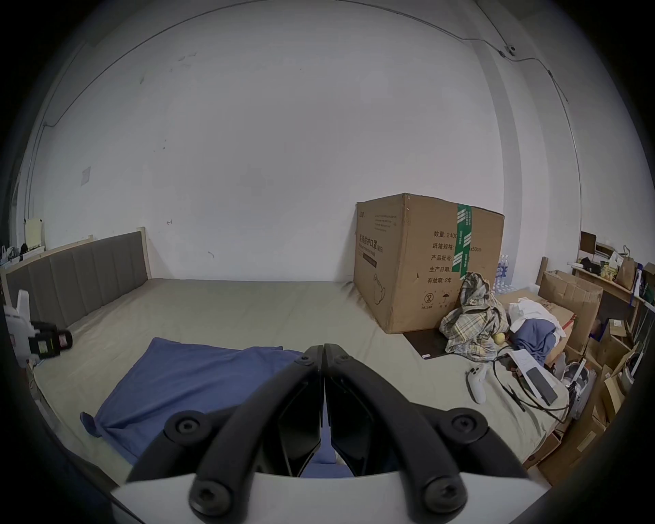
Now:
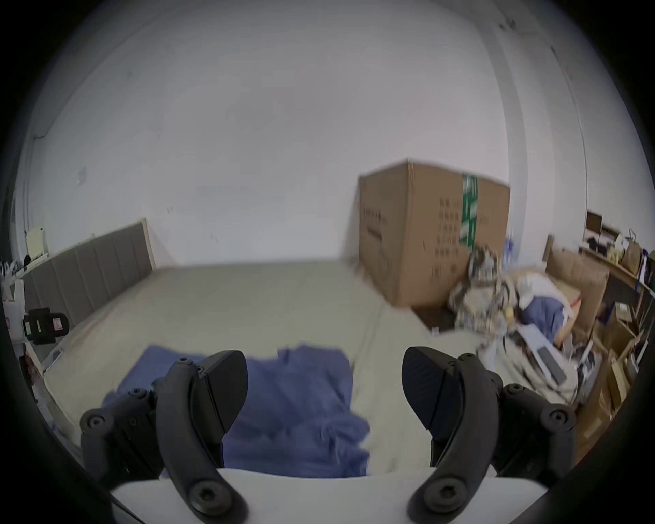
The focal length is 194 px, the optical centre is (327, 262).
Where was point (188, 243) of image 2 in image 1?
[185, 257]
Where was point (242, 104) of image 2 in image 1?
[248, 123]
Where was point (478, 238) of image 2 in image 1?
[470, 266]
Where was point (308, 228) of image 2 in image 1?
[305, 251]
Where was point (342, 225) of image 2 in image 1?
[338, 249]
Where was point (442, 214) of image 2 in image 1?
[436, 244]
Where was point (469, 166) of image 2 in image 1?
[464, 193]
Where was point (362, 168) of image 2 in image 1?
[359, 197]
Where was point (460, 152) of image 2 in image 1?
[456, 179]
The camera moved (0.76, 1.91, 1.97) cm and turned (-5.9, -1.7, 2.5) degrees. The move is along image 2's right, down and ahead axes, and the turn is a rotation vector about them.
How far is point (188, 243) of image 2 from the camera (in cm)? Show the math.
Same point in image 1: (185, 257)
Lens distortion: too large to triangulate
Depth ≈ 110.1 cm
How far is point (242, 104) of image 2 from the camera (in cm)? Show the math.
Same point in image 1: (248, 123)
Lens distortion: too large to triangulate
Depth ≈ 83.3 cm
